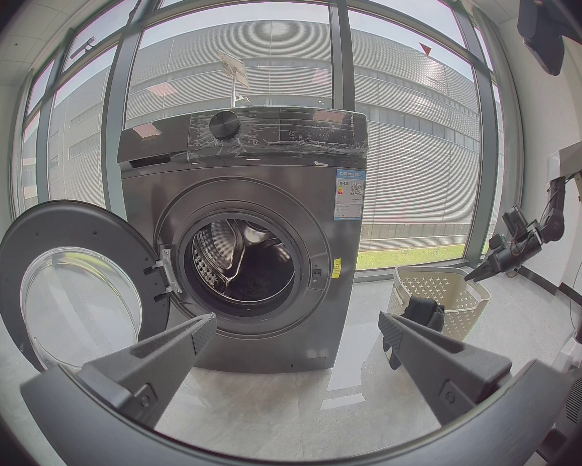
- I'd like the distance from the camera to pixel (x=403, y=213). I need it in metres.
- ~1.078 metres
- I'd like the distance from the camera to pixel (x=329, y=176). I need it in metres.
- ~0.341 metres
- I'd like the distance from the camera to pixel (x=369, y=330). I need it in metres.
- ~0.748 metres
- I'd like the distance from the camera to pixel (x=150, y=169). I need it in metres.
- ~0.309 metres
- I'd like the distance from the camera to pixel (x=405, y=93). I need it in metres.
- ~0.797 metres
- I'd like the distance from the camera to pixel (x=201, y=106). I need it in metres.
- ~0.810 metres
